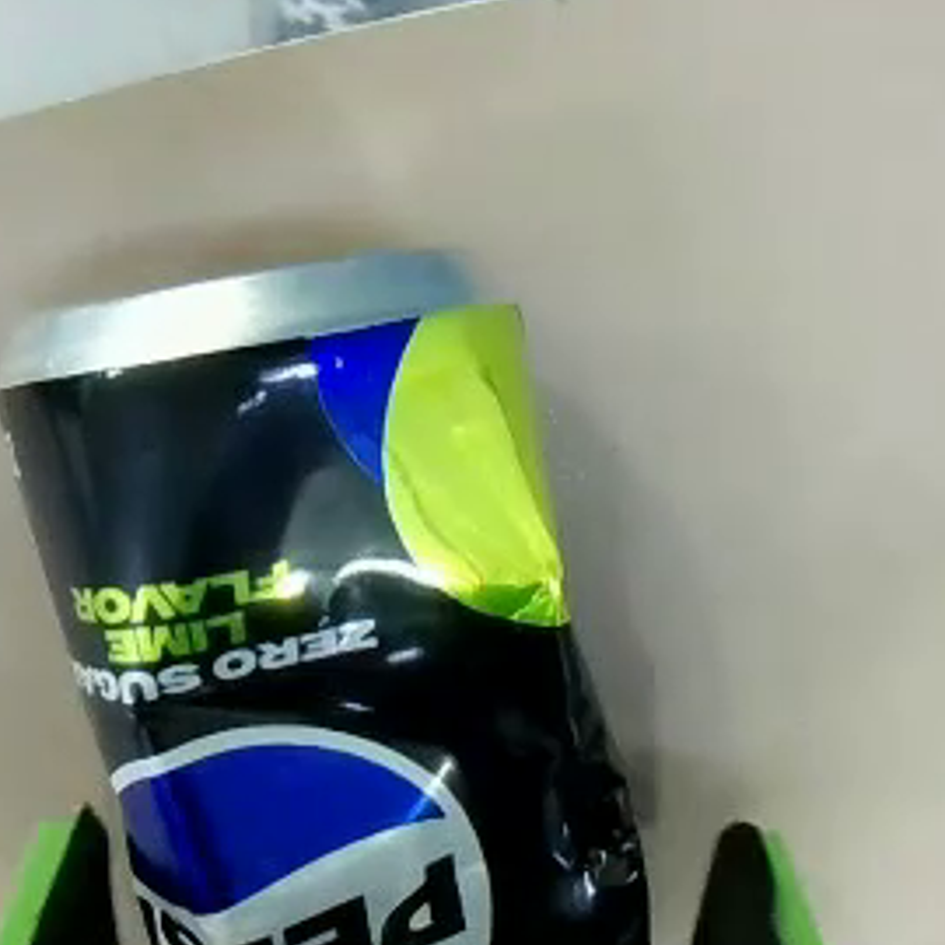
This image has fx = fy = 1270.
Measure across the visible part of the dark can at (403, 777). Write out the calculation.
True span ≈ 4.6 cm
Opposite edges: (127, 841), (604, 732)
Span in pixels = √((604 − 127)² + (841 − 732)²) = 489 px
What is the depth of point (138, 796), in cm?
10.9
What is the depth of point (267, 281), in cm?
10.2
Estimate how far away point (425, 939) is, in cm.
11.3
